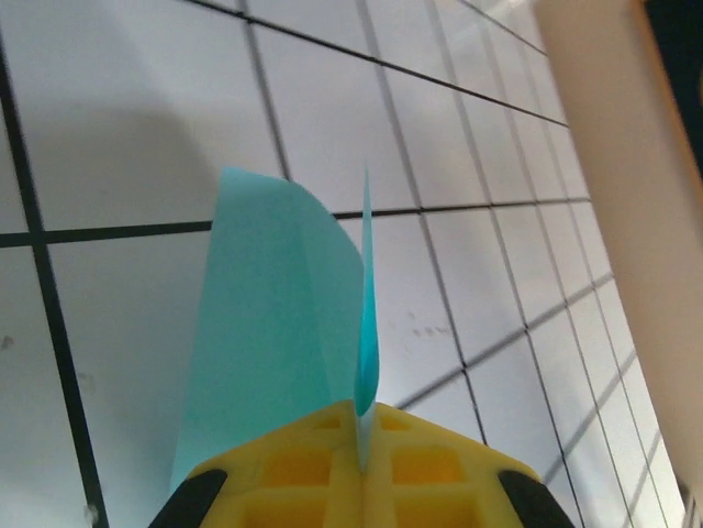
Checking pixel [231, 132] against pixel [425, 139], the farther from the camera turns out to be pixel [425, 139].
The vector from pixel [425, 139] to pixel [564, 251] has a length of 0.232 m.
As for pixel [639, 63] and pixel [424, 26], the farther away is pixel [639, 63].
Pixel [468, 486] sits 0.061 m from the camera.
